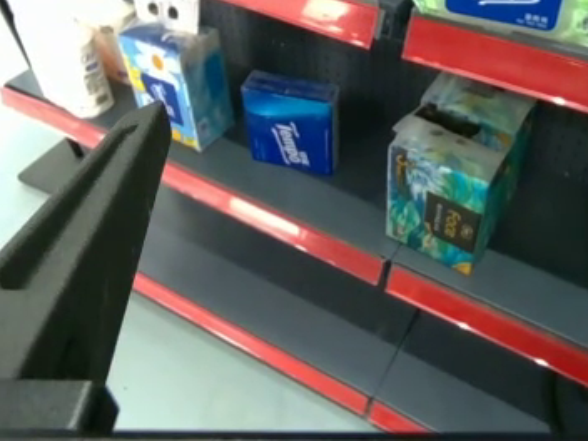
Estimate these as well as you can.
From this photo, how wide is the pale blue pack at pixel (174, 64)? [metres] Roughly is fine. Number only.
0.16
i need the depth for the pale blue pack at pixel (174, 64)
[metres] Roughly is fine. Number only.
0.86
